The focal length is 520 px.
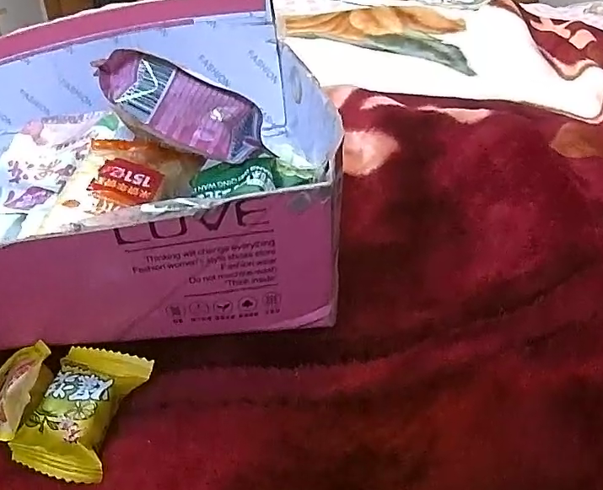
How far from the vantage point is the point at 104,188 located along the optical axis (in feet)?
0.607

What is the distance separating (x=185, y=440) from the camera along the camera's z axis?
13.1cm

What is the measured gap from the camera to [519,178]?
19.6 cm

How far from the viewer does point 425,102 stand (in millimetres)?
353

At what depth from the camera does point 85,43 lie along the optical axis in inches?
9.94

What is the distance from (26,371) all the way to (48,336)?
2.1 centimetres

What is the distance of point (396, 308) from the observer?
0.173m

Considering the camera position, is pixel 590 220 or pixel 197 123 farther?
pixel 197 123

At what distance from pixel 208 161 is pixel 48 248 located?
0.283 ft

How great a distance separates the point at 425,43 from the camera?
60.5 centimetres

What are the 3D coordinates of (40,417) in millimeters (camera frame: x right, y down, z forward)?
(-74, 49, 129)

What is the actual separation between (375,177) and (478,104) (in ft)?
0.575

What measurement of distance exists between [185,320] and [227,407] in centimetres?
3.3

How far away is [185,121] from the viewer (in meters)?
0.185

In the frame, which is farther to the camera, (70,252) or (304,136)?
(304,136)

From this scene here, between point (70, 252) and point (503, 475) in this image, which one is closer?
point (503, 475)

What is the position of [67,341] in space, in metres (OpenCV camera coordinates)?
(-0.079, 0.032, 0.160)
